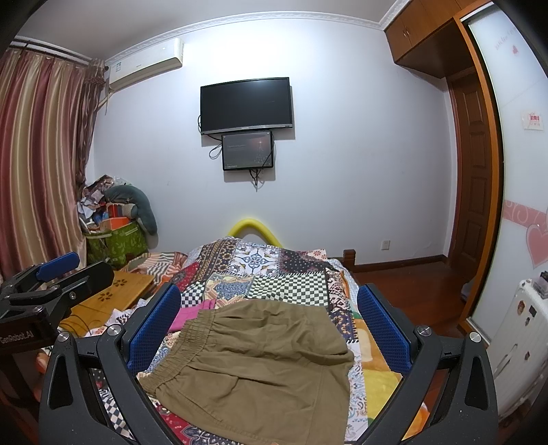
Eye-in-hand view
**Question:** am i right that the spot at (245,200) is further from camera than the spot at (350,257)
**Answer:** yes

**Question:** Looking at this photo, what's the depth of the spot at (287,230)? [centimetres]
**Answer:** 177

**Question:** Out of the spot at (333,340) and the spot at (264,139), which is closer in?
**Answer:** spot at (333,340)

